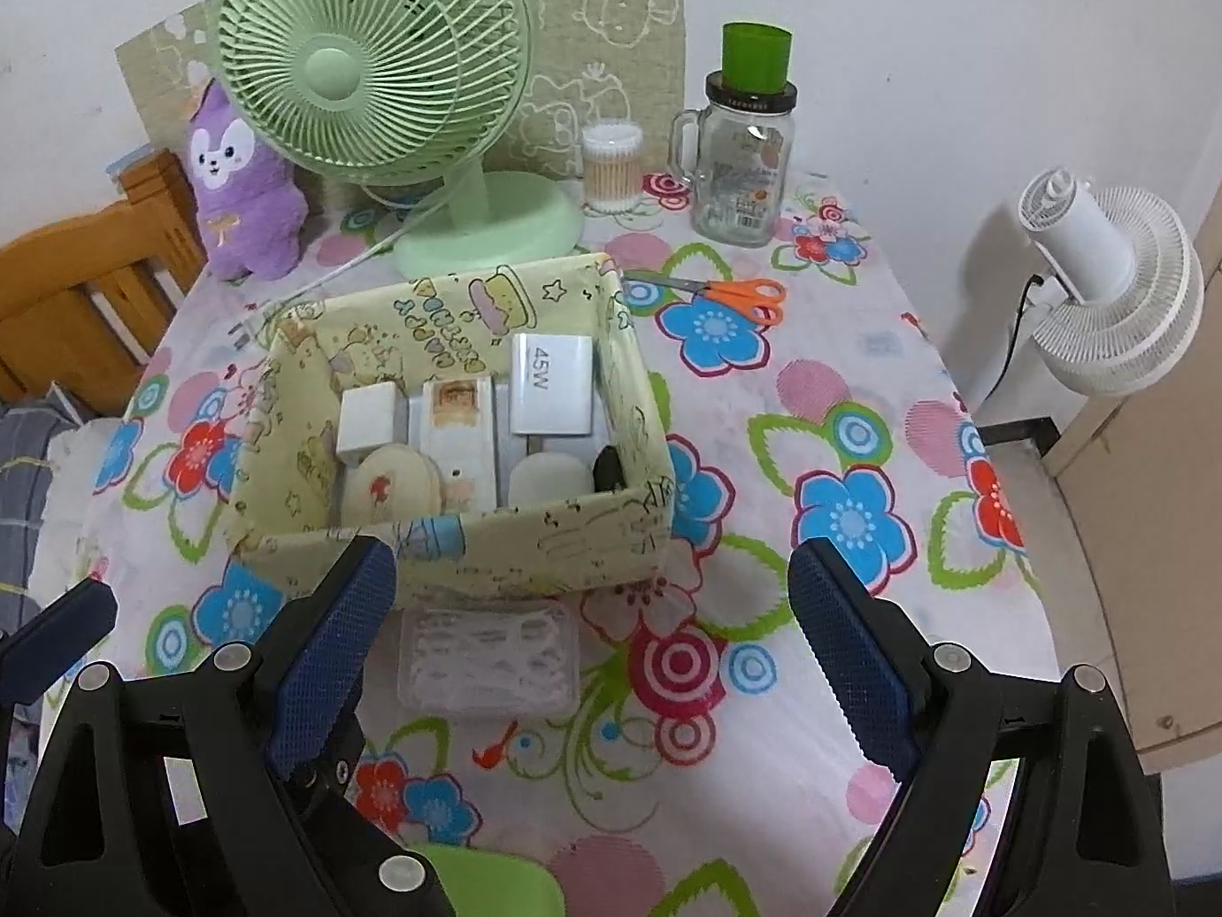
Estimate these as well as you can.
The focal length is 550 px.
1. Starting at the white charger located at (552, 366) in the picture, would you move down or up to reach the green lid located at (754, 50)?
Up
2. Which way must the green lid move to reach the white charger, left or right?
Left
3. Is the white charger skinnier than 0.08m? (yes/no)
Yes
